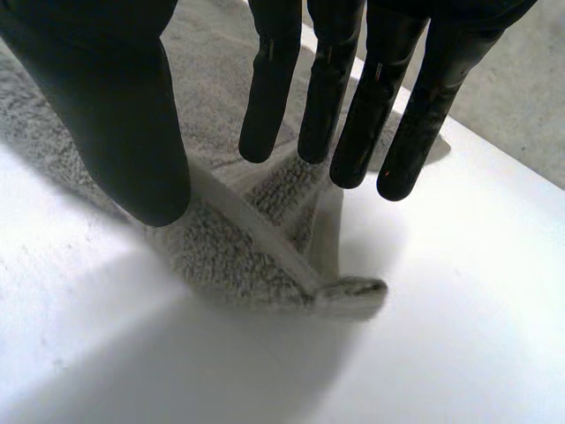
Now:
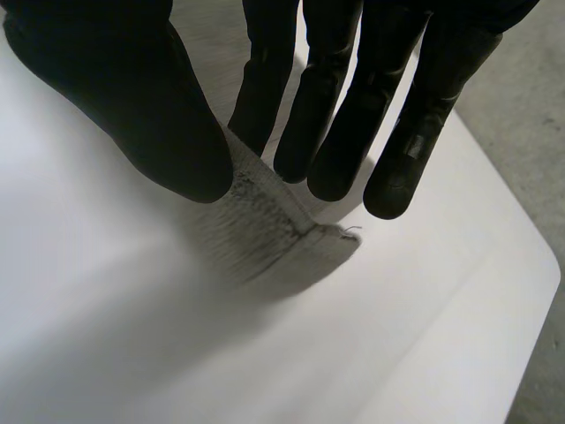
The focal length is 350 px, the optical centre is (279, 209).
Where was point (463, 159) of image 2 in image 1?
[505, 172]
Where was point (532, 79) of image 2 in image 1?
[546, 62]
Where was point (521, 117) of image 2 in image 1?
[549, 106]
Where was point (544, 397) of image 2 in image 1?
out of view
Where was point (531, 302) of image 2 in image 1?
out of view
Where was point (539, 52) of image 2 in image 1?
[542, 31]
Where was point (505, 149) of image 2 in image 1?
[543, 149]
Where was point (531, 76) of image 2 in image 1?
[542, 59]
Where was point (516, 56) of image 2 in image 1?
[516, 43]
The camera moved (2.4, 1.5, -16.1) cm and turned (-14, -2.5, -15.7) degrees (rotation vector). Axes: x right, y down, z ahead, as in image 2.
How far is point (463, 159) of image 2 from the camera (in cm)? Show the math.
In image 1: (505, 172)
Lens distortion: small
Corrected for the turn = (505, 172) rotated by (14, 2.5, 15.7) degrees = (550, 151)
Shift in x = 550 - 463 = 87 px
Pixels from centre = 550 - 279 = 271 px
Depth = (focal length * move right - pixels from centre * move ahead) / shift = (350 * 2.4 - 271 * (-16.1)) / 87 = (840 - (-4363.1)) / 87 = 5203.1 / 87 = 59.8 cm
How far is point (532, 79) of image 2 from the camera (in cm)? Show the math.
In image 1: (546, 62)
Lens distortion: small
Corrected for the turn = (546, 62) rotated by (14, 2.5, 15.7) degrees = (654, 39)
Shift in x = 654 - 532 = 122 px
Pixels from centre = 654 - 279 = 375 px
Depth = (focal length * move right - pixels from centre * move ahead) / shift = (350 * 2.4 - 375 * (-16.1)) / 122 = (840 - (-6037.5)) / 122 = 6877.5 / 122 = 56.4 cm
